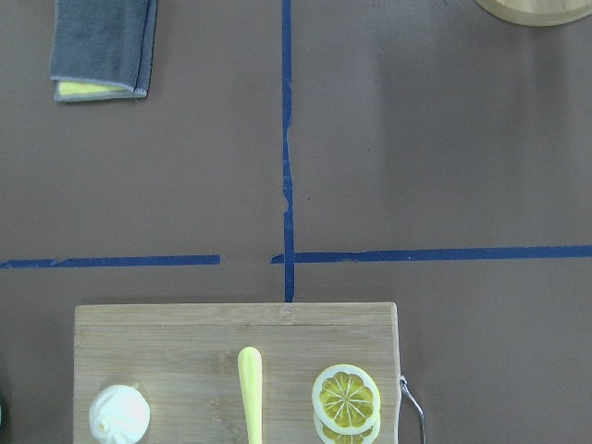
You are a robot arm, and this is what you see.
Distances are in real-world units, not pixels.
The distance of the spot at pixel (418,419) from the spot at pixel (159,414) is about 25 cm.
The spot at pixel (303,177) has a depth from the camera of 42 cm.
Measured from the camera, the farther of the spot at pixel (159,414) and the spot at pixel (28,237) is the spot at pixel (28,237).
The distance between the camera and the spot at pixel (370,188) comes out to 41 cm.
